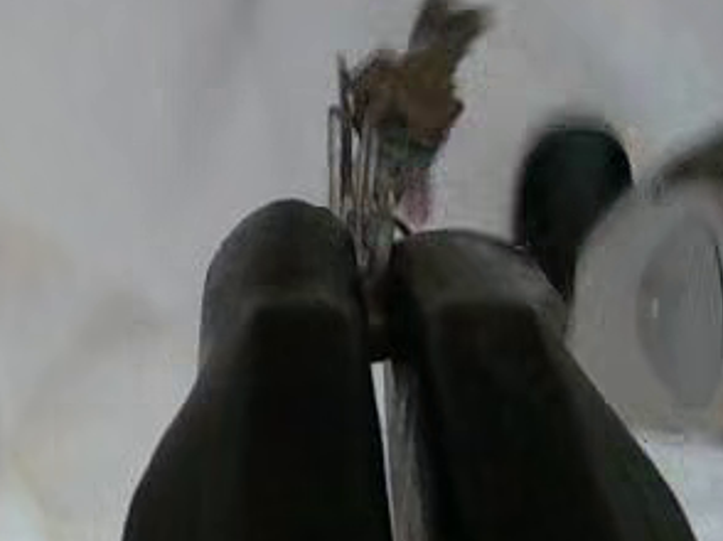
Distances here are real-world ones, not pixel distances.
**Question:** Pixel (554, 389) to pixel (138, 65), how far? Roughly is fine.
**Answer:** About 563 mm.

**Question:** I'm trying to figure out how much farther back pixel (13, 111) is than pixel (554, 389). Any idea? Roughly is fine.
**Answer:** Pixel (13, 111) is farther by 531 mm.

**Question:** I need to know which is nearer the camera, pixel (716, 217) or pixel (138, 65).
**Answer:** Pixel (716, 217), it seems.

